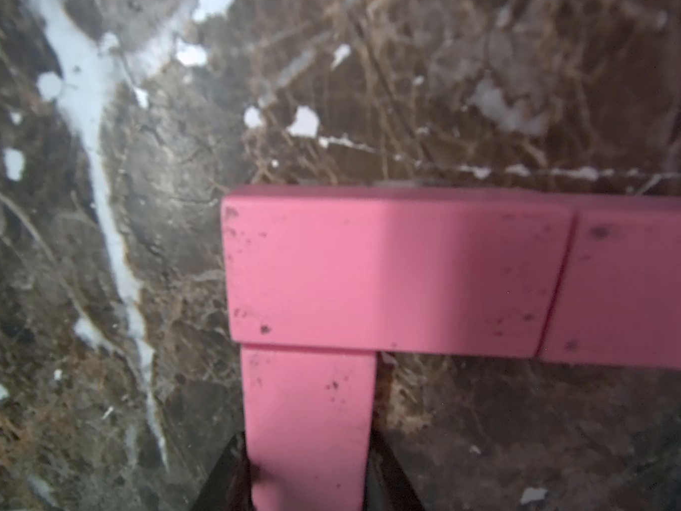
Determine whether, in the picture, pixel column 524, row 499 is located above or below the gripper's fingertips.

Below.

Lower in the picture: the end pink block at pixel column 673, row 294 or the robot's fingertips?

The robot's fingertips.

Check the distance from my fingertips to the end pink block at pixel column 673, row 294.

Roughly 9 cm.

